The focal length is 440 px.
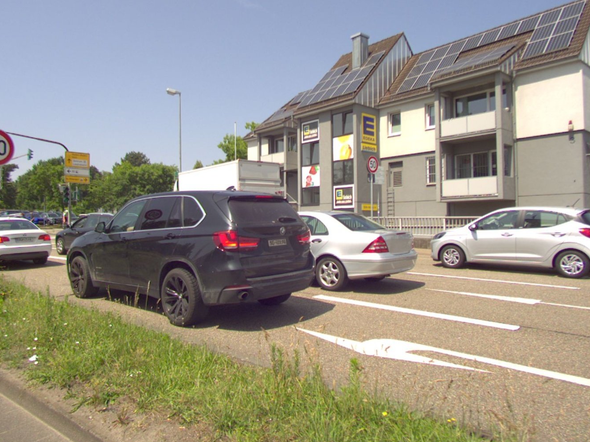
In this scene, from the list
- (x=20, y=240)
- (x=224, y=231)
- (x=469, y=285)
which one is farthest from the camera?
(x=20, y=240)

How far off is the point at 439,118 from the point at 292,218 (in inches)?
994

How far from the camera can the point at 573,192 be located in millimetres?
21207

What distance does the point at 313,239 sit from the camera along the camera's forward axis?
224 inches

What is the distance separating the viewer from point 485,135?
22532mm

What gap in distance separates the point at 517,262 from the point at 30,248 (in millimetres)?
11952

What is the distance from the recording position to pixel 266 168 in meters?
16.0

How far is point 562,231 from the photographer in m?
9.74

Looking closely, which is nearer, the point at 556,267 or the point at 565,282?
the point at 565,282

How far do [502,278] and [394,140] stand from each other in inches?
748

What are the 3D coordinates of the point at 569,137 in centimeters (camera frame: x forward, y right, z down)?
(2124, 1236, -368)

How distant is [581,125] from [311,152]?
50.3 ft

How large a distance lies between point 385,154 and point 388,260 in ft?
70.8

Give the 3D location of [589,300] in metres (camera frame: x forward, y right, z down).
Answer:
(7.42, 4.58, 1.19)

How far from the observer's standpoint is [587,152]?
21.2 m

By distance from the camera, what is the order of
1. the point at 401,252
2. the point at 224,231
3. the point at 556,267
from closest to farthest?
the point at 224,231 → the point at 401,252 → the point at 556,267

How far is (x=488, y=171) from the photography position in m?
27.1

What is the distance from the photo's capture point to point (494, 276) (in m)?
9.96

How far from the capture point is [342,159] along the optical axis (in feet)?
90.3

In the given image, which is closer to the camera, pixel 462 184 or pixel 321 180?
pixel 462 184

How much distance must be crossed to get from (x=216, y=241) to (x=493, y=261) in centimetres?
805

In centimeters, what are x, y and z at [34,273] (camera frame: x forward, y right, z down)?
(1065, -657, 129)

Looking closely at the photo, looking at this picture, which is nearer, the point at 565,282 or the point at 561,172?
the point at 565,282
